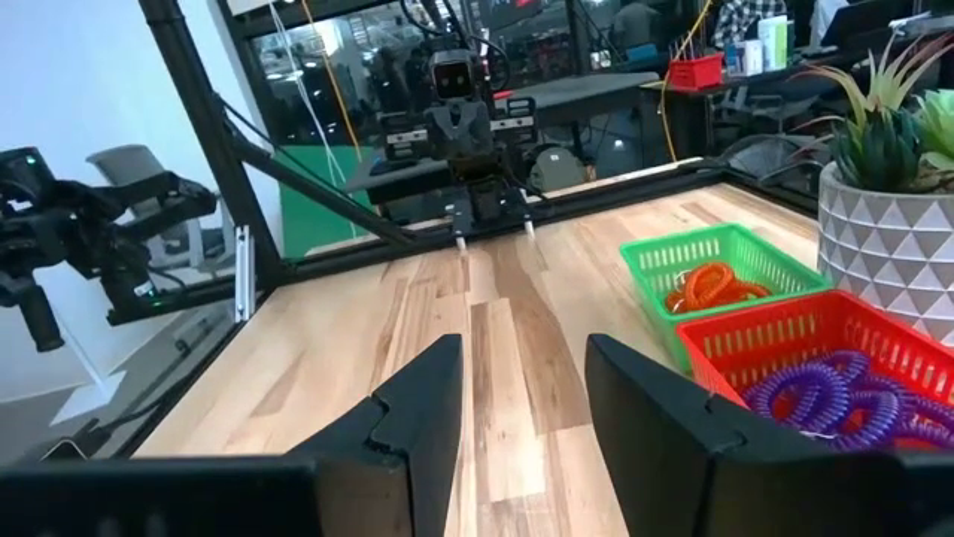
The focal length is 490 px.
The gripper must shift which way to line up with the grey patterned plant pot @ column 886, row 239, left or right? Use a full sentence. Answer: To line up with the grey patterned plant pot, the gripper must shift right.
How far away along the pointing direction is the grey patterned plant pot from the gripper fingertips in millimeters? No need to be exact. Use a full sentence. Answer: Along the tool axis, the grey patterned plant pot sits beyond the tool tip by 168 mm.
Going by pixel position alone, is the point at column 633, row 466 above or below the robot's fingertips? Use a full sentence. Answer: The point at column 633, row 466 appears below the robot's fingertips in the photo.
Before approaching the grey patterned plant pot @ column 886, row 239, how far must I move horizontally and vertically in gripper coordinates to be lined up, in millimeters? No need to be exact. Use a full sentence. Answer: In the tool frame, pointing the fingers straight at the grey patterned plant pot @ column 886, row 239 calls for a shift of 221 mm right and 24 mm down.
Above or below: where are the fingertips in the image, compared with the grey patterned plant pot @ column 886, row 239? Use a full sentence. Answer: In the image, the fingertips are below the grey patterned plant pot @ column 886, row 239.
